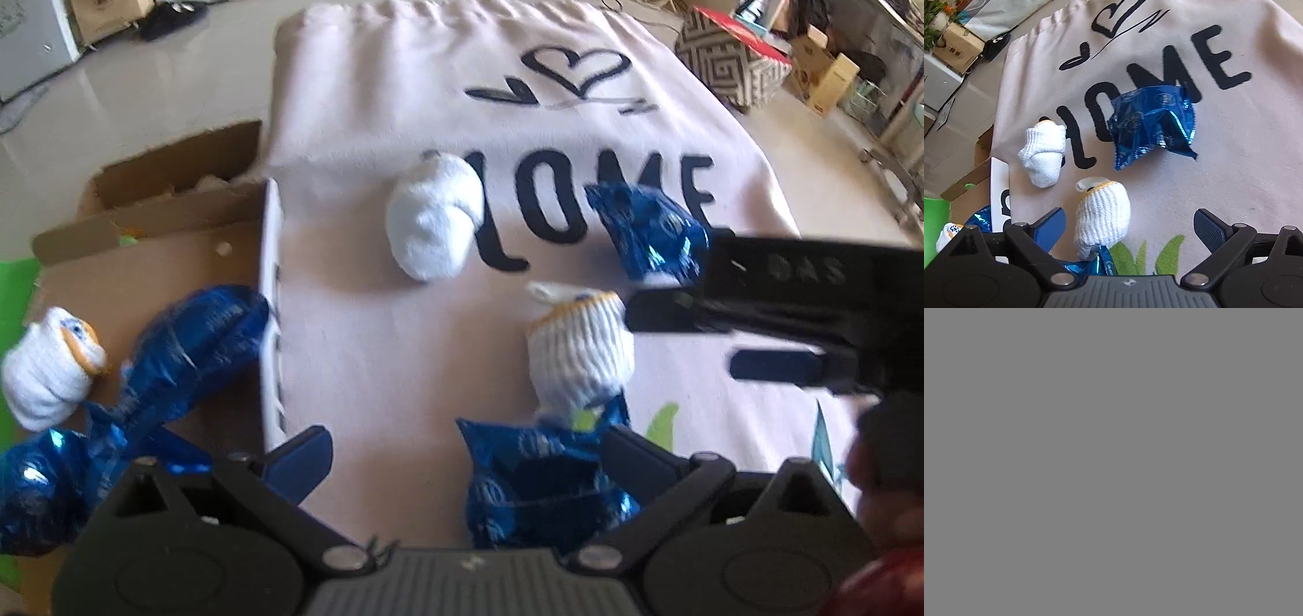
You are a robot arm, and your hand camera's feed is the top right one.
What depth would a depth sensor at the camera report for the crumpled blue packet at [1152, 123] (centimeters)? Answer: 18.1 cm
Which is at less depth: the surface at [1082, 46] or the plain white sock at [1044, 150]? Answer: the plain white sock at [1044, 150]
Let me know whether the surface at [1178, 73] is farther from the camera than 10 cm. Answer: yes
